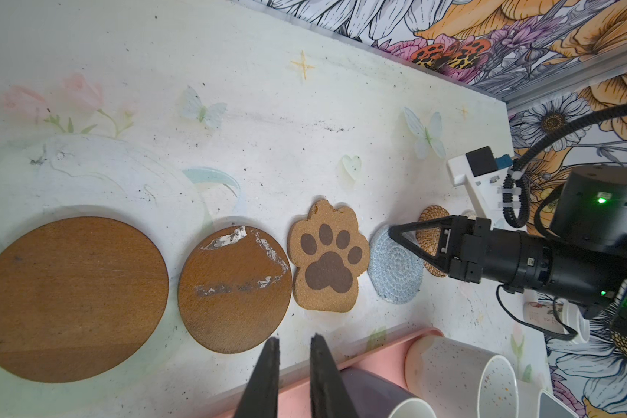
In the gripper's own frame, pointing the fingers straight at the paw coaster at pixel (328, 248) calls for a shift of 37 mm right and 85 mm down.
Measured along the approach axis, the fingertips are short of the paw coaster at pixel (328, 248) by 187 mm.
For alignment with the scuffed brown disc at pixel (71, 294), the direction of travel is left.
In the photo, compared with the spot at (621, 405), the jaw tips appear higher.
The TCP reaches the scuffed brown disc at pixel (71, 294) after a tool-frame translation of 165 mm left, 46 mm down and 75 mm forward.
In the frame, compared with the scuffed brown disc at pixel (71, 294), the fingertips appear lower.
